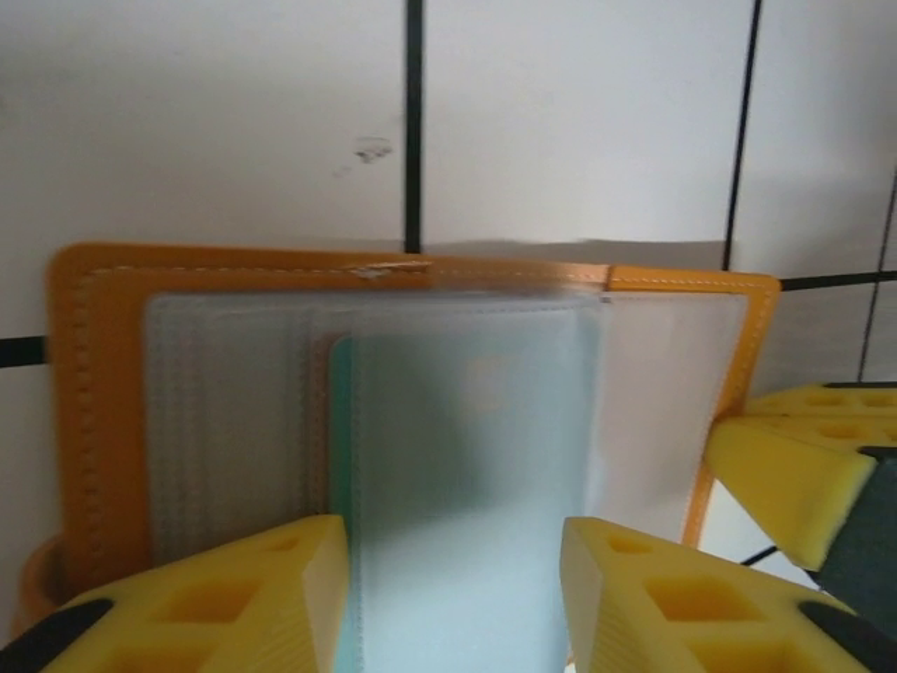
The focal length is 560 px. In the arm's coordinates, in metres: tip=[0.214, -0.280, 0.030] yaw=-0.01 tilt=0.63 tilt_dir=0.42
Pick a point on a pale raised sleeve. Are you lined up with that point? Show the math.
Pale raised sleeve: pixel (463, 436)
Going straight down, the gripper lands at: (431, 522)
Error right in the image ≈ 0.006 m
Error up in the image ≈ 0.015 m
Image right, in the arm's axes = (cos(yaw), sin(yaw)) = (cos(-0.01), sin(-0.01)) = (1.000, -0.010)
Image up, in the arm's axes = (-sin(yaw), cos(yaw)) = (0.010, 1.000)
Move = error right * image right + error up * image up = 0.006 * (1.000, -0.010) + 0.015 * (0.010, 1.000) = (0.006, 0.015) m
New position = tip + move = (0.214, -0.280) + (0.006, 0.015) = (0.220, -0.265) m
Distance to move = sqrt(0.006^2 + 0.015^2) = 0.016 m
Lined up (within 0.02 m)? 0.016 < 0.02, so yes
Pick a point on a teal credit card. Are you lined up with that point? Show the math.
Teal credit card: pixel (339, 478)
Going straight down, the gripper lands at: (431, 522)
Error right in the image ≈ -0.016 m
Error up in the image ≈ 0.011 m
Image right, in the arm's axes = (cos(yaw), sin(yaw)) = (cos(-0.01), sin(-0.01)) = (1.000, -0.010)
Image up, in the arm's axes = (-sin(yaw), cos(yaw)) = (0.010, 1.000)
Move = error right * image right + error up * image up = -0.016 * (1.000, -0.010) + 0.011 * (0.010, 1.000) = (-0.016, 0.011) m
New position = tip + move = (0.214, -0.280) + (-0.016, 0.011) = (0.198, -0.269) m
Distance to move = sqrt((-0.016)^2 + 0.011^2) = 0.019 m
Lined up (within 0.02 m)? 0.019 < 0.02, so yes
